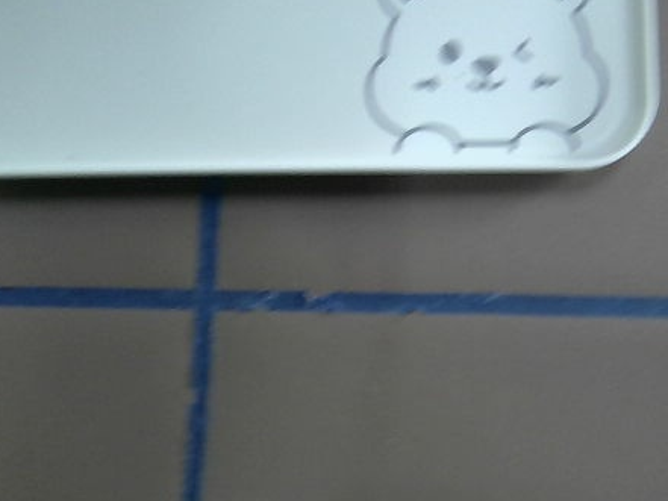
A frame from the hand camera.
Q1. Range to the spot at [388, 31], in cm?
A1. 34.3 centimetres

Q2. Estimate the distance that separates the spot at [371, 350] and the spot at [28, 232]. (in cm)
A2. 17.4 centimetres

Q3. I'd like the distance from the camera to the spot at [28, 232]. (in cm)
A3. 34.0 centimetres

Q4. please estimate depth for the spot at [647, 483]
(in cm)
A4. 31.2 centimetres

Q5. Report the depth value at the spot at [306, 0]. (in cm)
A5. 34.8 centimetres

